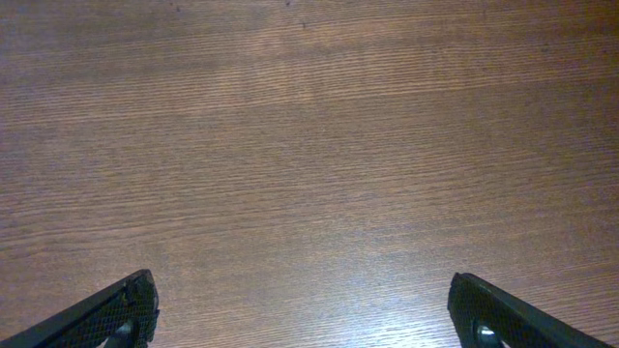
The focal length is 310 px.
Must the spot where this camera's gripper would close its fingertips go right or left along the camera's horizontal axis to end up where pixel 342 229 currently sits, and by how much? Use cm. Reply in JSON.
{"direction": "right", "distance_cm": 3.2}

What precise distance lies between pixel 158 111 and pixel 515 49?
342mm

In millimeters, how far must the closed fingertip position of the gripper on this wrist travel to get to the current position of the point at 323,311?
192

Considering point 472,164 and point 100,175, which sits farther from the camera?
point 472,164

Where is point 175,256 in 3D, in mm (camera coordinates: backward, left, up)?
(-258, 108, -69)

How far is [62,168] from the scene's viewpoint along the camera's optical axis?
0.834 ft

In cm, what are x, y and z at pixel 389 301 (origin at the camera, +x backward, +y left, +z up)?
(-27.3, -7.2, -11.2)

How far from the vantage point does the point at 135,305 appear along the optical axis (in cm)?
8.3

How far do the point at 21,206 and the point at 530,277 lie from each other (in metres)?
0.44

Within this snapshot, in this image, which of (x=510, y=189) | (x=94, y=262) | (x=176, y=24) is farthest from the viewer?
(x=510, y=189)

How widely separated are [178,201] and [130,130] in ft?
0.24

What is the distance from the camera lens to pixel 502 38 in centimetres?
30.5

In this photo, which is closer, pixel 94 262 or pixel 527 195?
pixel 94 262

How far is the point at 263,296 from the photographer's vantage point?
0.26m

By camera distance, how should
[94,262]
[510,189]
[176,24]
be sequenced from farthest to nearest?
[510,189] → [176,24] → [94,262]

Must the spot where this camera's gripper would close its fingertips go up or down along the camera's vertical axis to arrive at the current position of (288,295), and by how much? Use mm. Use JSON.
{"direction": "down", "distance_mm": 69}

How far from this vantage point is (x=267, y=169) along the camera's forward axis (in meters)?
0.27

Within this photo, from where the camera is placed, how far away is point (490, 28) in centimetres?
30.4

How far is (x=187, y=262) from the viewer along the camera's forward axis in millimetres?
259

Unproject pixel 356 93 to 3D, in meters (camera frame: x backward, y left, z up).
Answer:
(-0.285, -0.045, 0.072)

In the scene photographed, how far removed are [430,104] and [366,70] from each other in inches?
2.71

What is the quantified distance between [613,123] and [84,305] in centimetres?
43.7

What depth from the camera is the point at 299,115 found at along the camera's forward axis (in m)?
0.28

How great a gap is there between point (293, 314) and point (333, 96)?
0.633ft

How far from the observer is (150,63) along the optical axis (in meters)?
0.27

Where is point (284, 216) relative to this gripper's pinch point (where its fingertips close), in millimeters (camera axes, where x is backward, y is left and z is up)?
(-175, 19, -2)
